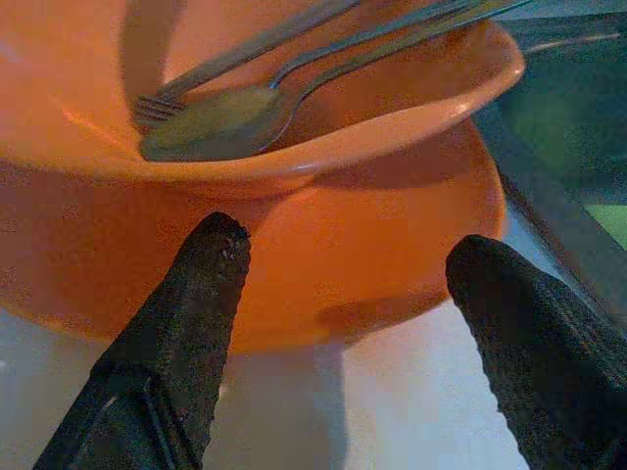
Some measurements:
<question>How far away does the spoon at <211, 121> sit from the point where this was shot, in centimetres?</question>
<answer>14.2</answer>
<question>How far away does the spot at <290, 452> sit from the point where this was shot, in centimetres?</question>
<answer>11.1</answer>
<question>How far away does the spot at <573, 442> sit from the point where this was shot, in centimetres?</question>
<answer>6.1</answer>
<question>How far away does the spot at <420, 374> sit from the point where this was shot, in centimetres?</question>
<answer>12.4</answer>
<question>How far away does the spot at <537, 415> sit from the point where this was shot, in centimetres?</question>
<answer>6.8</answer>
